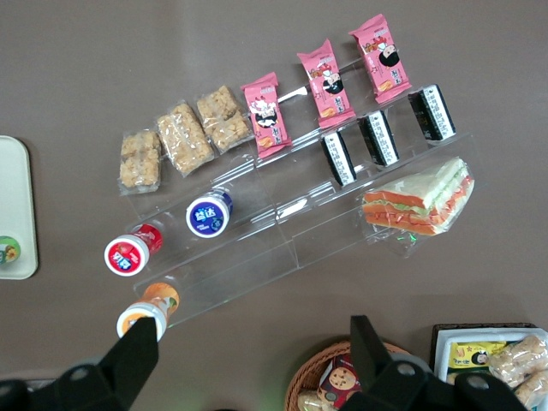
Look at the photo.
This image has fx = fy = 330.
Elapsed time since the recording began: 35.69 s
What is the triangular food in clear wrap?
Sandwich
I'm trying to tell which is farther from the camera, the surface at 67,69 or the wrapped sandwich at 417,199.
surface at 67,69
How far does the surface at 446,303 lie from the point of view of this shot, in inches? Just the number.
25.5
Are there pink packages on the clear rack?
Yes
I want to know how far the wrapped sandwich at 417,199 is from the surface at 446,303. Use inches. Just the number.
15.7
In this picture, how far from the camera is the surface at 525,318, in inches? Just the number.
25.7
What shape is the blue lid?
Round
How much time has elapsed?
35.69 seconds have elapsed since the recording began.
